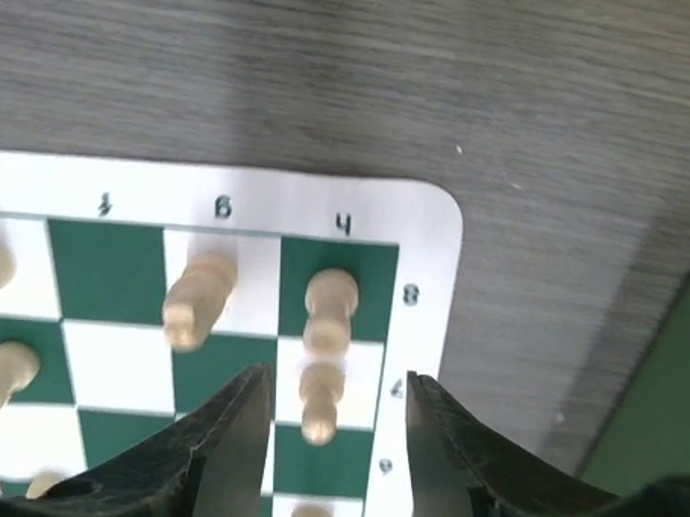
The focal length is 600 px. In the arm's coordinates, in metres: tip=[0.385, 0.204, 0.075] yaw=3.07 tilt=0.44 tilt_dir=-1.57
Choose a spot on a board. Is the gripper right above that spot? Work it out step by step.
Board: pixel (99, 234)
Going straight down, the gripper lands at: (339, 346)
Error right in the picture: about -0.077 m
Error up in the picture: about 0.023 m
Picture right, in the arm's axes = (cos(yaw), sin(yaw)) = (cos(3.07), sin(3.07)) = (-0.997, 0.072)
Picture up, in the arm's axes = (-sin(yaw), cos(yaw)) = (-0.072, -0.997)
Move = error right * picture right + error up * picture up = -0.077 * (-0.997, 0.072) + 0.023 * (-0.072, -0.997) = (0.075, -0.028) m
New position = tip + move = (0.385, 0.204) + (0.075, -0.028) = (0.460, 0.176) m
Length of the move = sqrt(0.075^2 + (-0.028)^2) = 0.080 m
Lined up (within 0.02 m)? 0.080 >= 0.02, so no
